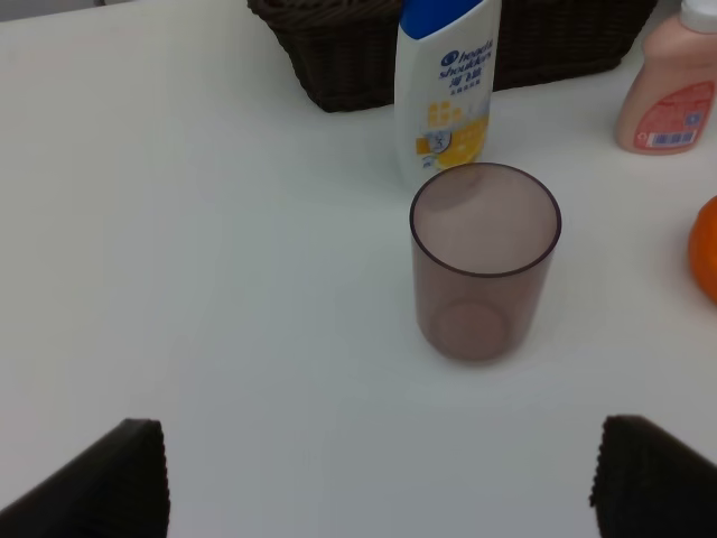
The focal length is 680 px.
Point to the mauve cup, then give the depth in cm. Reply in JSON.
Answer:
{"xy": [482, 260], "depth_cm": 36.8}

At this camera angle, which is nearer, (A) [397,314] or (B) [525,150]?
(A) [397,314]

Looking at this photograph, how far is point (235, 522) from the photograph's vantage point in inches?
13.57

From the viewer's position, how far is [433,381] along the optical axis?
15.11 inches

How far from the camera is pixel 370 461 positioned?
0.36 m

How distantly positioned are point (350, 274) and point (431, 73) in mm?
135

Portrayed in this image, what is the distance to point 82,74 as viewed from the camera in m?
0.56

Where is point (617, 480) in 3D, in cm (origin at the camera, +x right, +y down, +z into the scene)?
(4.1, 3.4, 10.9)

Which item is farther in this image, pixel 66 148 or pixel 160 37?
pixel 160 37

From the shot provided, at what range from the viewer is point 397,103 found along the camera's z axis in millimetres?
396

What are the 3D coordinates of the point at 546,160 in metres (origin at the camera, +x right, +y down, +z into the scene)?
(0.132, -0.073, 0.479)

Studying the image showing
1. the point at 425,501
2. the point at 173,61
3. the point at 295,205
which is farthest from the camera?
the point at 173,61

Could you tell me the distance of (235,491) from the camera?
0.35 m

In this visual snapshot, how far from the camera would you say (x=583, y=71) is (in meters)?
0.52

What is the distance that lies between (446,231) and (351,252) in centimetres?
9.7

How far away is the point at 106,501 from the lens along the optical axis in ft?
0.30

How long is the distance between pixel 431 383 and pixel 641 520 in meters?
0.28

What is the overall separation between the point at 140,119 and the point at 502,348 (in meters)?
0.33
